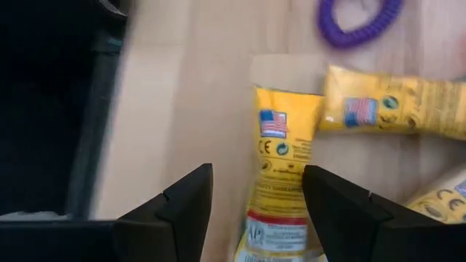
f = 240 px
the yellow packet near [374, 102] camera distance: 10.7 cm
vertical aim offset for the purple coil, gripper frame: up: 5.8 cm
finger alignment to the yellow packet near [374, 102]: right: 5.4 cm, up: 3.1 cm
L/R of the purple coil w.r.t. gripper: right
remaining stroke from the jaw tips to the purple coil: 4.8 cm
